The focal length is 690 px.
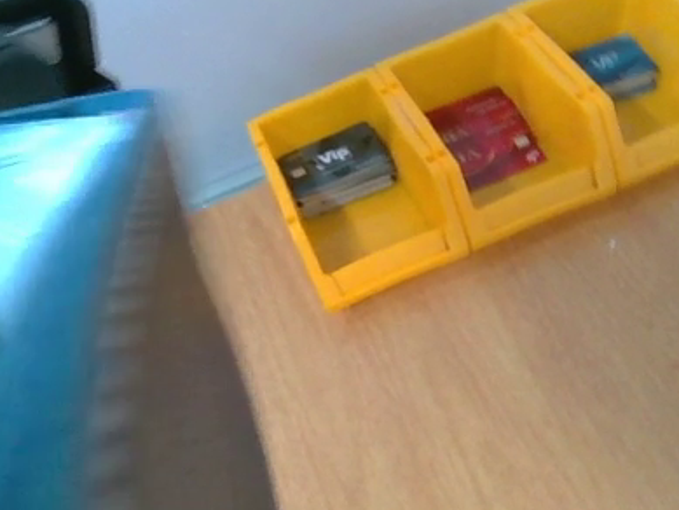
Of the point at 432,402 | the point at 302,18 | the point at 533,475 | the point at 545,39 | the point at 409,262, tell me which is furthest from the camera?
the point at 302,18

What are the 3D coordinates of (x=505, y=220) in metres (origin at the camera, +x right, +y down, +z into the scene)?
(0.124, -0.024, 0.540)

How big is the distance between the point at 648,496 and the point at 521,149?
11.89 inches

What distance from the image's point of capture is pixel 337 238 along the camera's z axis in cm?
60.0

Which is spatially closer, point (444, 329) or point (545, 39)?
point (444, 329)

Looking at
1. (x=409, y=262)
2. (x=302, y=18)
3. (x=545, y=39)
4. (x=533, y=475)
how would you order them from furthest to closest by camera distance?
(x=302, y=18), (x=545, y=39), (x=409, y=262), (x=533, y=475)

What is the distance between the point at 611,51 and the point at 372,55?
211 mm

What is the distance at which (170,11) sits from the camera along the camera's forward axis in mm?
577

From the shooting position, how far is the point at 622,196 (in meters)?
0.58

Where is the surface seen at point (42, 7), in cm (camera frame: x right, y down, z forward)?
(-6.6, -5.5, 15.1)

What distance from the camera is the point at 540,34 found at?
23.34 inches

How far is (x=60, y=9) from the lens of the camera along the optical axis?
0.15 metres

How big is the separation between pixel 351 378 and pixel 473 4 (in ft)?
1.27

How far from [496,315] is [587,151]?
144 millimetres

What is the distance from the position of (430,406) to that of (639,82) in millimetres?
346

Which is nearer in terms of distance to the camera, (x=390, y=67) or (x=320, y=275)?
(x=320, y=275)

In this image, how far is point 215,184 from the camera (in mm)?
699

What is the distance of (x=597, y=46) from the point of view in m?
0.65

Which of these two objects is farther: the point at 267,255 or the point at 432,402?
the point at 267,255

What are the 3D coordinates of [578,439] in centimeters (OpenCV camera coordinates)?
(15.9, 12.4, 47.0)

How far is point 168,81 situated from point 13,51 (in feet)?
1.69

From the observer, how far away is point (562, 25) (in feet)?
2.10

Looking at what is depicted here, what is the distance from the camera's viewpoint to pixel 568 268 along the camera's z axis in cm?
54.8
